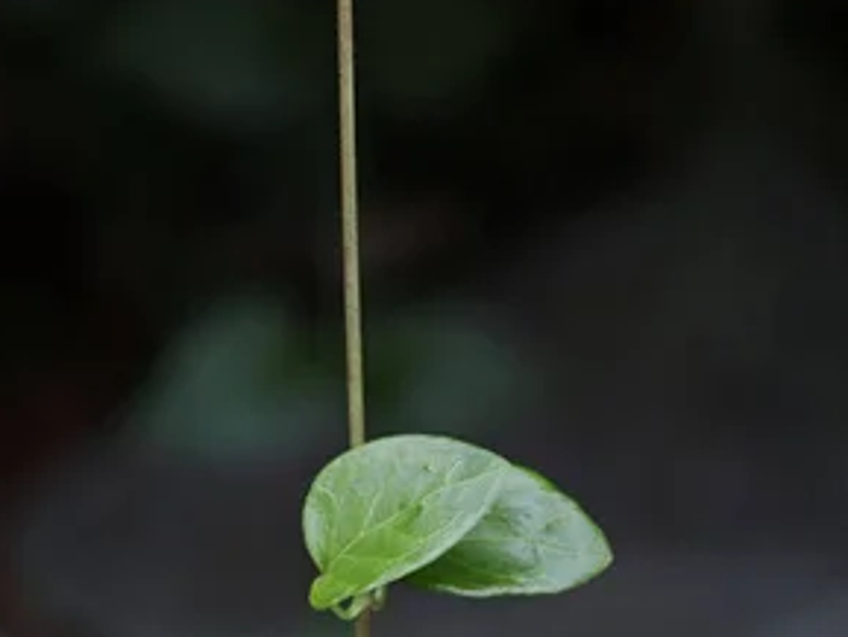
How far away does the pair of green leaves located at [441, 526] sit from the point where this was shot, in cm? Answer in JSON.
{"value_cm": 54.1}
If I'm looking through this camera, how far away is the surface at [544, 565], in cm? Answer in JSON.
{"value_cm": 55.3}
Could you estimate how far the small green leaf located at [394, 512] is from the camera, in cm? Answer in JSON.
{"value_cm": 54.7}
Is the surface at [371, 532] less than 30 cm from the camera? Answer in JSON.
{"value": false}
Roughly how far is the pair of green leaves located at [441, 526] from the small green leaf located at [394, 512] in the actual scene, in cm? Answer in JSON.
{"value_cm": 1.0}
